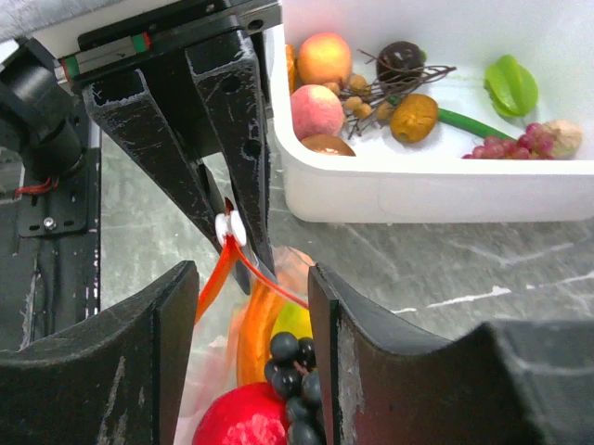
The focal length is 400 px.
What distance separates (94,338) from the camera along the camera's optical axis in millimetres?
74

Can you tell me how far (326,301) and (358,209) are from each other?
0.316 meters

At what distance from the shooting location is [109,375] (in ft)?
0.219

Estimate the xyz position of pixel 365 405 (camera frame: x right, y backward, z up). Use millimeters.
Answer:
(11, -68, -31)

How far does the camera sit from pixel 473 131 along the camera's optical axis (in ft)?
1.801

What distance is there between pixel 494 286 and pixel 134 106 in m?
0.438

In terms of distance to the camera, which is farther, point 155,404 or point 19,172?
point 19,172

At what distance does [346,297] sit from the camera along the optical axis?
0.104 metres

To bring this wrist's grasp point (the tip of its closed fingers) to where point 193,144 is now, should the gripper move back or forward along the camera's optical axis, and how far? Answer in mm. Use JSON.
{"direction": "forward", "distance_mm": 22}

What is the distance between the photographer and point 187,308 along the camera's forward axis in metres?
0.129

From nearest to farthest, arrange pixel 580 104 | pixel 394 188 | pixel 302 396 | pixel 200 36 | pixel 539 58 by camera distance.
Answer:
1. pixel 200 36
2. pixel 302 396
3. pixel 394 188
4. pixel 580 104
5. pixel 539 58

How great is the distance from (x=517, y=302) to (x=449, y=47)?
14.03 inches

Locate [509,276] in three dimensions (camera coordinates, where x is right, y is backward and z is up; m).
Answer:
(0.234, -0.463, -0.060)

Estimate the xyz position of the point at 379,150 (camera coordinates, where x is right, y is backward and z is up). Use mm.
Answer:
(104, -521, 92)

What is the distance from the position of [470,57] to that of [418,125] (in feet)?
0.586

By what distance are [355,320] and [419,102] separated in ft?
1.577

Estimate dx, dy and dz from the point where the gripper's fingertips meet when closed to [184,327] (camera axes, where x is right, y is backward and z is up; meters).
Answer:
(-0.019, 0.024, -0.015)

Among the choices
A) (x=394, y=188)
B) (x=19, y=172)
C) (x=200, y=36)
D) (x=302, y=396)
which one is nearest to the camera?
(x=200, y=36)

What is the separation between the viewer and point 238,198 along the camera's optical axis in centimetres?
17.2

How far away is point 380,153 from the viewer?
20.45 inches

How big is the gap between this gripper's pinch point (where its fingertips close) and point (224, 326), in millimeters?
266

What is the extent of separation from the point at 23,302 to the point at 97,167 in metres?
0.171

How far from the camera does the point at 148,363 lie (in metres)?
0.088

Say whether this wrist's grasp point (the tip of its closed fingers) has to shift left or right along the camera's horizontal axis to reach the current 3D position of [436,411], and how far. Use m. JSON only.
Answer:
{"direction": "right", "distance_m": 0.033}

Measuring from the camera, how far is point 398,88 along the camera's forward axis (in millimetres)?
528

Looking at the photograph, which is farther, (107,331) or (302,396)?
(302,396)

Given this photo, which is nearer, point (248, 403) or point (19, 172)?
point (248, 403)
